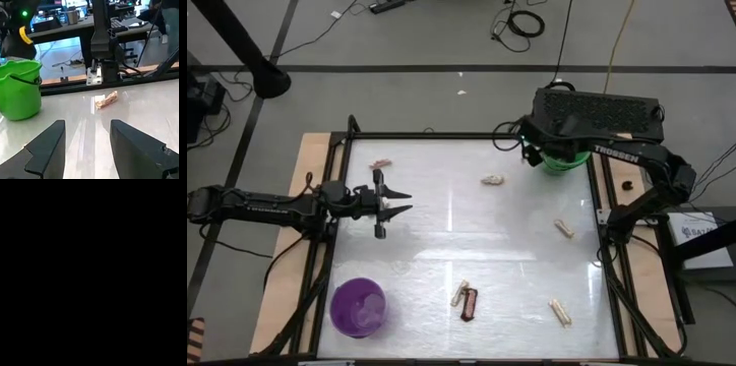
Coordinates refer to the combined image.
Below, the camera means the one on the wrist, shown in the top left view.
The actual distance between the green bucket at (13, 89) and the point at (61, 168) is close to 0.47 m.
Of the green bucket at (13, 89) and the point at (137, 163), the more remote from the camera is the green bucket at (13, 89).
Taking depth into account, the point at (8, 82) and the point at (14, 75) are 0.02 m apart.
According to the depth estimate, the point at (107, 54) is 0.67 m from the camera.
